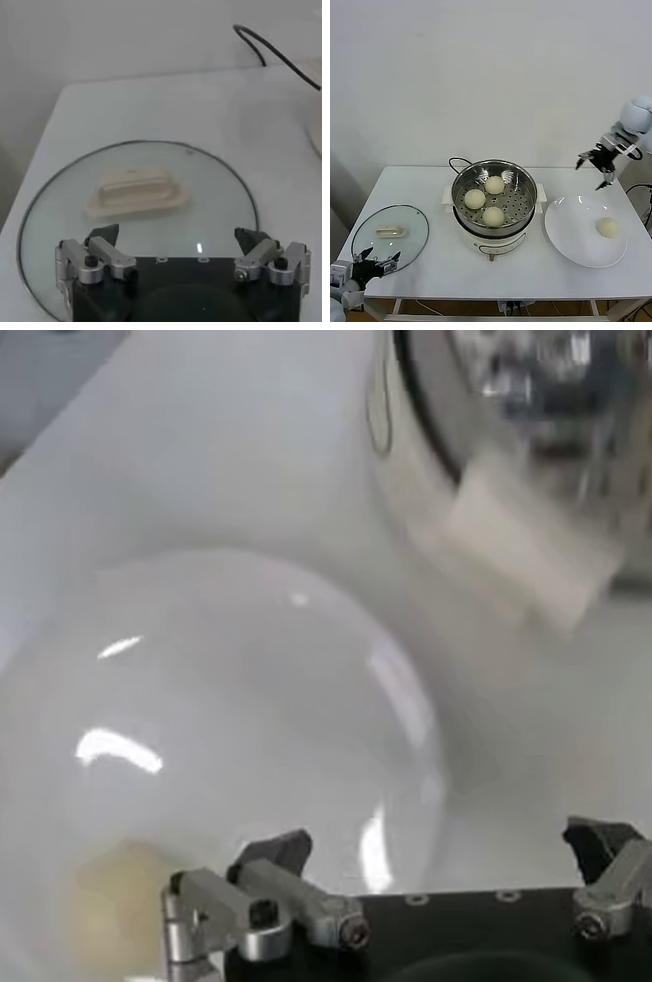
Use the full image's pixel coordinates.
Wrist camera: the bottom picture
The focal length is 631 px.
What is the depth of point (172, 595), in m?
0.423
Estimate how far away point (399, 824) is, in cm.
47.1
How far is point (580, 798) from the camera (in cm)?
51.9
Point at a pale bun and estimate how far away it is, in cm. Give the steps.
Pixel: (113, 900)
Opposite edges: (106, 973), (132, 844)
Size in the image = √((132 − 106)² + (973 − 844)²) = 132 px
Physical size ≈ 8.4 cm
Distance from the camera = focal length × physical size / size in the image = 631 × 8.4 / 132 = 40.2 cm
